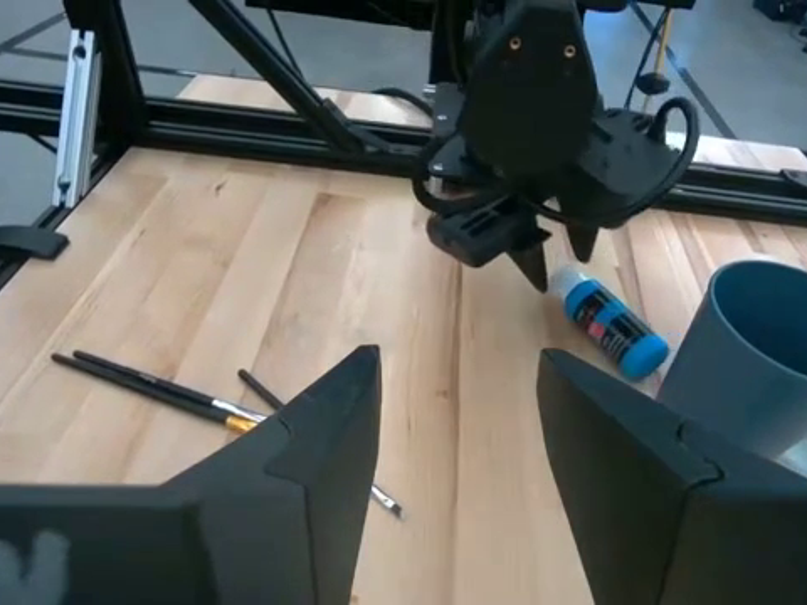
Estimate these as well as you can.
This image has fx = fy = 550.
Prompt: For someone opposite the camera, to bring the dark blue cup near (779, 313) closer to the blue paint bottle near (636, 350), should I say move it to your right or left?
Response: right

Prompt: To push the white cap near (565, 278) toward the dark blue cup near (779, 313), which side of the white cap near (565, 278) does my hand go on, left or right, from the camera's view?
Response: left

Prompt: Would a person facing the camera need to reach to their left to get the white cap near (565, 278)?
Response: yes

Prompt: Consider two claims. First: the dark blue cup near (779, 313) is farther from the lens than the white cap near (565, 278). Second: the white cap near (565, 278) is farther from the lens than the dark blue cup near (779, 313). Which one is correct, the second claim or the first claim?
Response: the second claim

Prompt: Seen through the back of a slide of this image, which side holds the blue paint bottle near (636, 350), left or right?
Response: left

